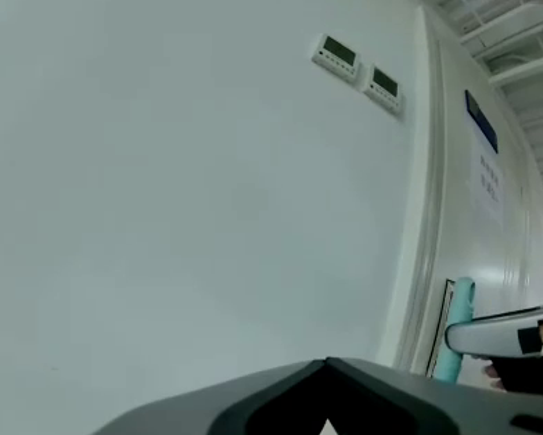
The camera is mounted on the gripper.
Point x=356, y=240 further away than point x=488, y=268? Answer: no
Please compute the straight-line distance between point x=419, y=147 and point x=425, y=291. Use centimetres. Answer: 31.1
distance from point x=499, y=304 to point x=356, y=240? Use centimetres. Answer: 78.8
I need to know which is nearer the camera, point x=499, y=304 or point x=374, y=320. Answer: point x=374, y=320
